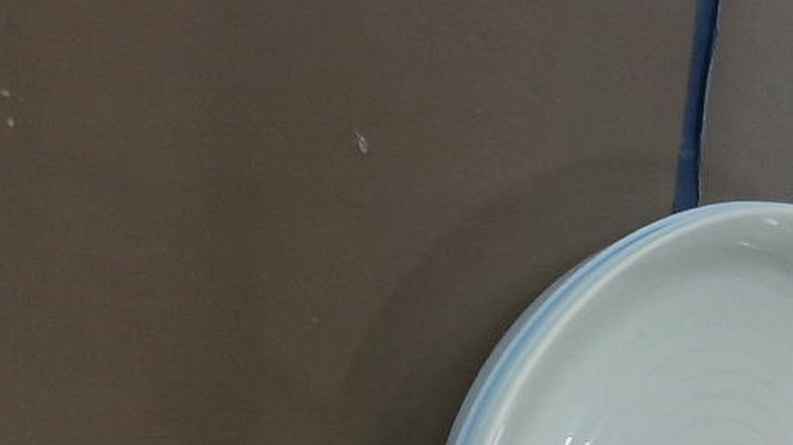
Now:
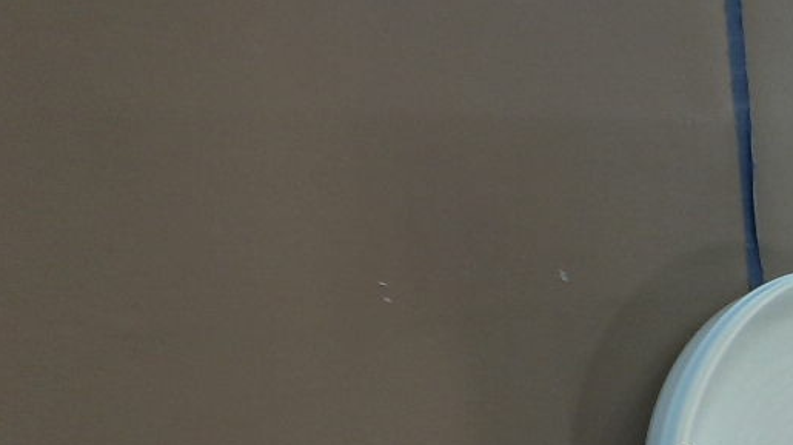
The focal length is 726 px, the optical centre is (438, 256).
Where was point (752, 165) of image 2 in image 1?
[714, 33]
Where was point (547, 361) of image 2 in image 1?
[315, 274]
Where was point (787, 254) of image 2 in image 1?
[741, 181]
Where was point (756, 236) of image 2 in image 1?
[699, 143]
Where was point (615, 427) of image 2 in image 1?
[415, 392]
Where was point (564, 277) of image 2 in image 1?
[367, 147]
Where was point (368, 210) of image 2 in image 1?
out of view
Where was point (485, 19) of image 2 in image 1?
out of view
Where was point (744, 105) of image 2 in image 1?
out of view
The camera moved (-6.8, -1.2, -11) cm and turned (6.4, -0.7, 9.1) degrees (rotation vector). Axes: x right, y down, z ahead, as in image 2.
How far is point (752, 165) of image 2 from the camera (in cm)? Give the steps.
Same point in image 1: (714, 33)
Lens distortion: small
Corrected for the turn = (714, 33) rotated by (-6.4, 0.7, -9.1) degrees = (684, 78)
Shift in y = 78 − 165 = -87 px
Pixels from centre = 78 − 256 = -178 px
Depth = (focal length × move down − pixels from centre × move ahead) / shift = (726 × (-1.2) − (-178) × (-11)) / (-87) = (-871.2 − 1958) / (-87) = -2829.2 / (-87) = 32.5 cm
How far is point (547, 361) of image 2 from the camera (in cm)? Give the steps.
Same point in image 1: (315, 274)
Lens distortion: small
Corrected for the turn = (315, 274) rotated by (-6.4, 0.7, -9.1) degrees = (334, 374)
Shift in x = 334 − 547 = -213 px
Pixels from centre = 334 − 438 = -104 px
Depth = (focal length × move right − pixels from centre × move ahead) / shift = (726 × (-6.8) − (-104) × (-11)) / (-213) = (-4936.8 − 1144) / (-213) = -6080.8 / (-213) = 28.5 cm
